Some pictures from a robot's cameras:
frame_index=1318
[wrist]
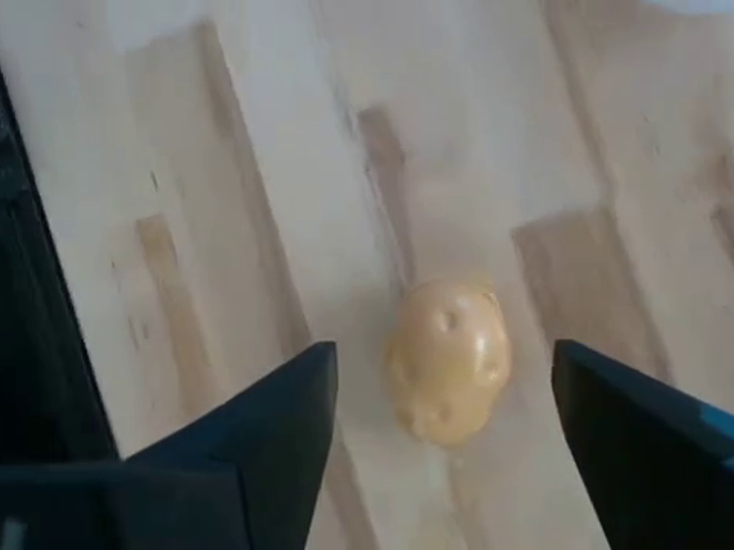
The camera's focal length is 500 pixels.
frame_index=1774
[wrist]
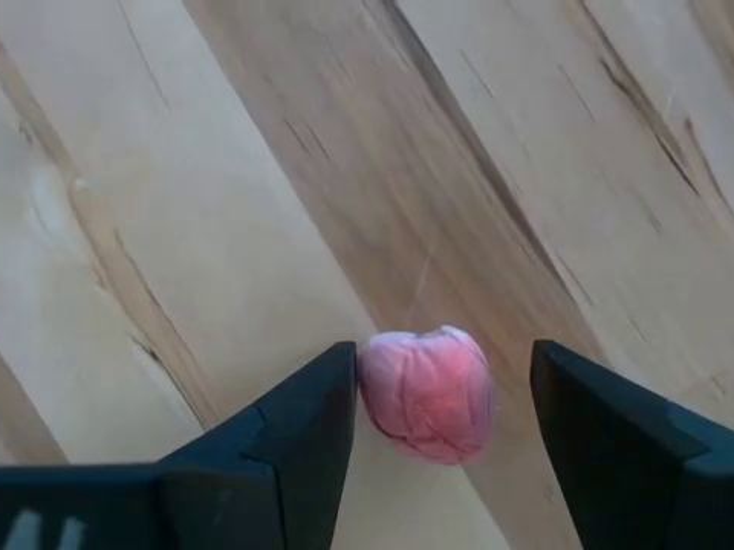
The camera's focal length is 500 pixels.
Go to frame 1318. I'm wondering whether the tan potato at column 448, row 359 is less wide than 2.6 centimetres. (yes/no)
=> no
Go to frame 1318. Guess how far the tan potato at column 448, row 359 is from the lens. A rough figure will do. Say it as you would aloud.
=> seventeen centimetres
